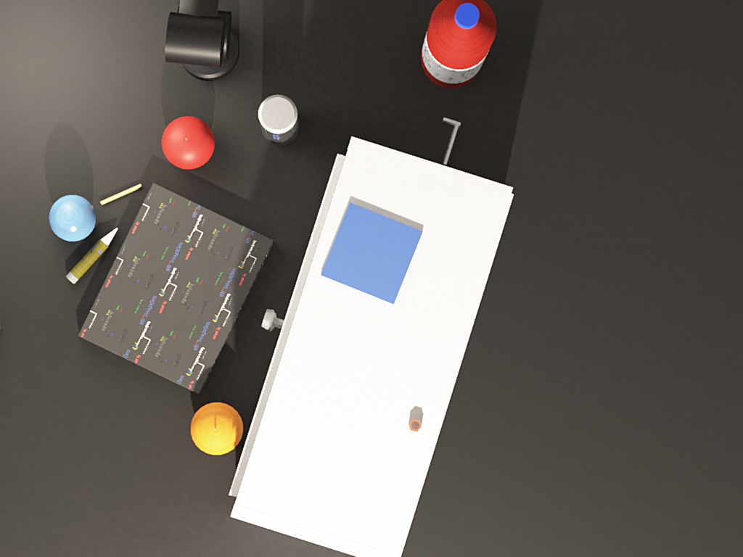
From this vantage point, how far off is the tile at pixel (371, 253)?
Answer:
2.49 m
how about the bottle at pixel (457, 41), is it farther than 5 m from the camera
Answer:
No
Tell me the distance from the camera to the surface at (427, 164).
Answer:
2.50 m
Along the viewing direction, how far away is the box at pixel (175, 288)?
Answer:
2.67 m
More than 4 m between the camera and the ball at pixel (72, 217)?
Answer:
No
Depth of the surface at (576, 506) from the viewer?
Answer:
2.69 m
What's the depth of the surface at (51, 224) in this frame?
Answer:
2.65 m
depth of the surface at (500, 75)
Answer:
2.72 m
